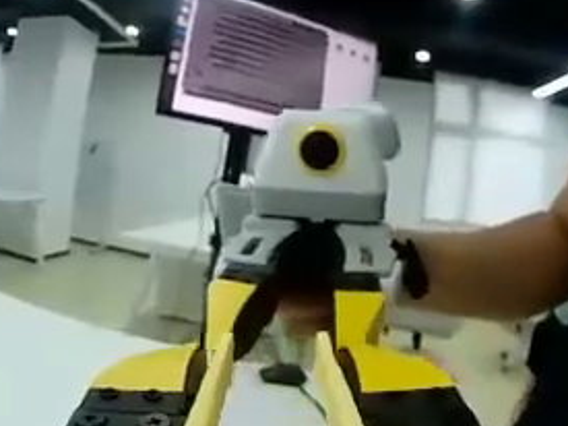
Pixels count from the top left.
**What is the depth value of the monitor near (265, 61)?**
3.4 ft

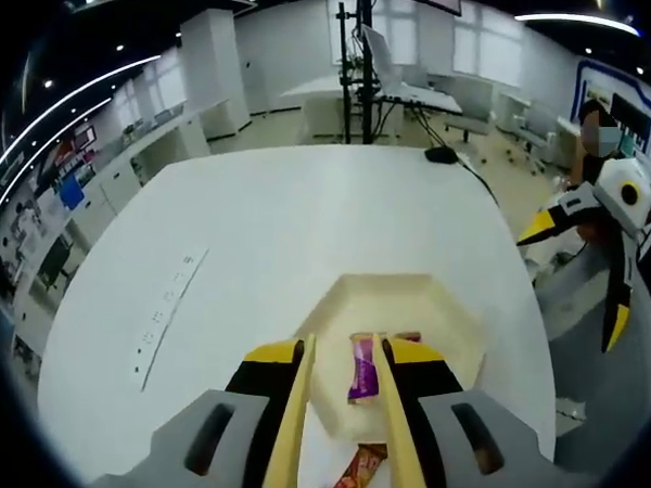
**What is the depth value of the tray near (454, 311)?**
0.8 ft

